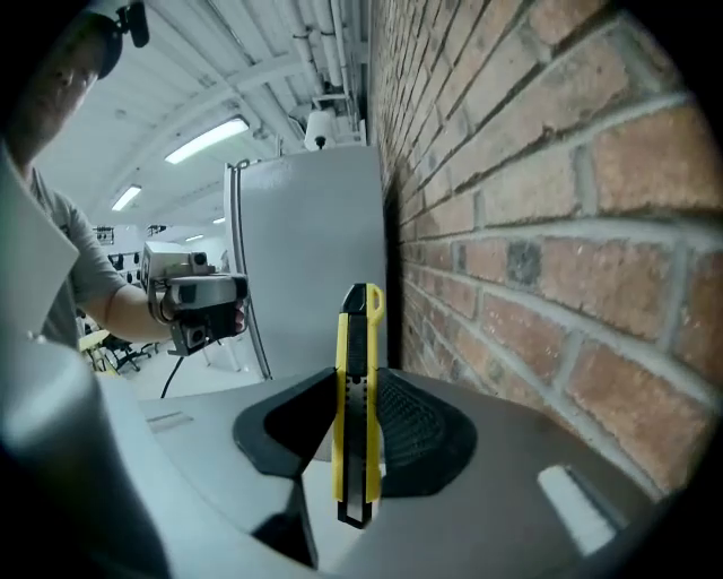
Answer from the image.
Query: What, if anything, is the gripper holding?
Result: A yellow and black utility knife
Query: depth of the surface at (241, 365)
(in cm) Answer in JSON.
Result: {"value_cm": 167.1}
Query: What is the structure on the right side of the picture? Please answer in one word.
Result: Wall
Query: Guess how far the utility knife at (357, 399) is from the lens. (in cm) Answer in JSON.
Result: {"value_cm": 10.1}
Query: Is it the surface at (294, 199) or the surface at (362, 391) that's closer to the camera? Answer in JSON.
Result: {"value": "surface at (362, 391)"}
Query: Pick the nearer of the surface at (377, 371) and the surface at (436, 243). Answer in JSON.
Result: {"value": "surface at (377, 371)"}
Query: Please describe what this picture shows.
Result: A fisheye view shows a gripper with dark fingers holding a yellow and black utility knife beside a brick wall, with a grey panel behind it and a person on the left holding a device.
